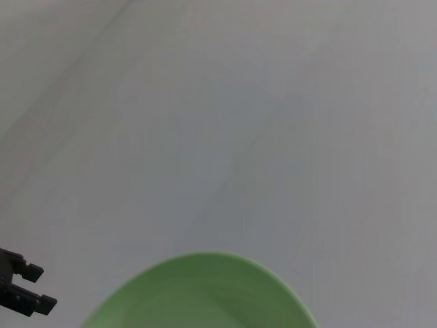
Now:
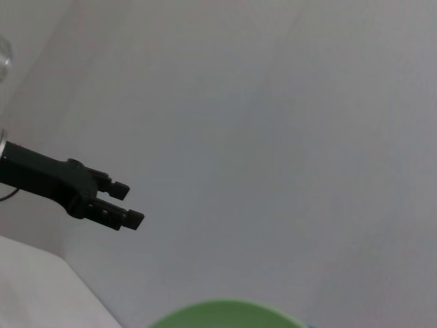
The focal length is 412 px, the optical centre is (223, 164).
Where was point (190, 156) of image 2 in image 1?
[131, 260]
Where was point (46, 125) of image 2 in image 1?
out of view
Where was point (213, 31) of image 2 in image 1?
[174, 136]
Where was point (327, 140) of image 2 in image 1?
[266, 266]
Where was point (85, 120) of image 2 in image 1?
[34, 203]
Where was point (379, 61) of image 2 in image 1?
[321, 194]
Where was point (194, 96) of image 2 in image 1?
[146, 196]
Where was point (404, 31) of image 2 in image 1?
[346, 170]
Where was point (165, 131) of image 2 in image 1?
[111, 228]
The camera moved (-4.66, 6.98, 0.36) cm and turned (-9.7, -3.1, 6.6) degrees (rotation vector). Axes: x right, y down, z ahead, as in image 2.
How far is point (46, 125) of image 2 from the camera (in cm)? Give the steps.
Match in image 1: out of view, so can't triangulate
Estimated depth: about 99.0 cm
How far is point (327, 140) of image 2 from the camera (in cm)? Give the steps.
Match in image 1: (266, 266)
Lens distortion: small
Corrected for the turn = (266, 266) rotated by (9.7, 3.1, -6.6) degrees = (295, 188)
Disparity in y = 188 - 140 = 48 px
Pixels from centre = 188 - 164 = 24 px
Depth = (focal length * move down - pixels from centre * move ahead) / disparity = (412 * 6.98 - 24 * 0.36) / 48 = (2875.76 - 8.64) / 48 = 2867.12 / 48 = 59.7 cm
